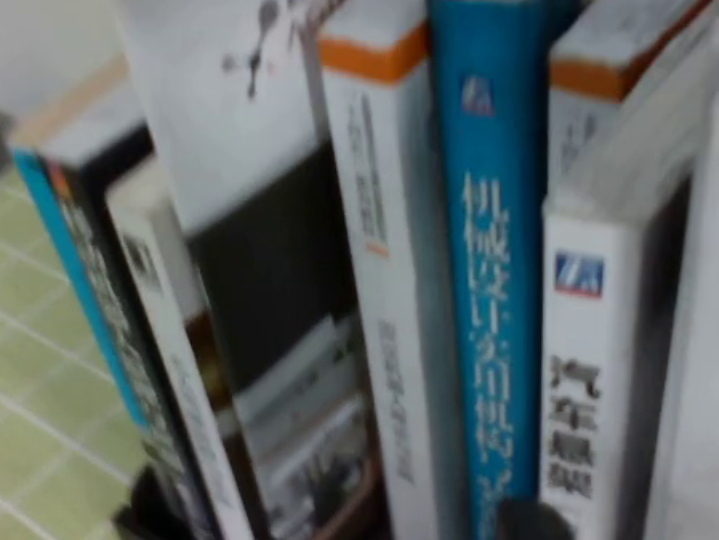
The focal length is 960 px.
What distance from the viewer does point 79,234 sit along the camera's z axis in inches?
8.00

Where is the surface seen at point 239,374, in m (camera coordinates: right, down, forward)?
(-0.026, 0.022, 0.206)

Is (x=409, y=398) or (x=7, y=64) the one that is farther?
(x=7, y=64)

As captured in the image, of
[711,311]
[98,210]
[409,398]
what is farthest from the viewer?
[409,398]

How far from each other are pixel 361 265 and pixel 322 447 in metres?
0.065

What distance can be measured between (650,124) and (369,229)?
6.9cm

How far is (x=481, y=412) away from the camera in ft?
0.761

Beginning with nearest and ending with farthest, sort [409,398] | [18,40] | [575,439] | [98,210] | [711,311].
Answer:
[711,311] → [575,439] → [98,210] → [409,398] → [18,40]

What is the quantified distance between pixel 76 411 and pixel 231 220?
1.070 ft

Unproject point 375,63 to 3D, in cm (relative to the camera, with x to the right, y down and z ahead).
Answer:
(0.3, -3.5, 16.6)

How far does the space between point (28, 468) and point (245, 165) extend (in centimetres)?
32.6

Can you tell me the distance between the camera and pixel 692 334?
0.127m

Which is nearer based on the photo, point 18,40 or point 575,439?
point 575,439

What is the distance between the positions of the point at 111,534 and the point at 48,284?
178mm

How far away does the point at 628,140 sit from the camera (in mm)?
137

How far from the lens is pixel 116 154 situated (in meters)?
0.188

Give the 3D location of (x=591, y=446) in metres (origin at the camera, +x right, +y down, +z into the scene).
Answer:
(0.037, 0.028, 0.156)

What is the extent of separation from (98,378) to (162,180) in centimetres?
33.6

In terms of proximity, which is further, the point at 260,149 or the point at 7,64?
the point at 7,64

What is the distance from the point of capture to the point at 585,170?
134mm

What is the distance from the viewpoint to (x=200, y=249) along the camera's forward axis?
0.592 ft

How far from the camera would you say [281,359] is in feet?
0.707

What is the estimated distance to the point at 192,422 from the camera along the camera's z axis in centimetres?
22.4
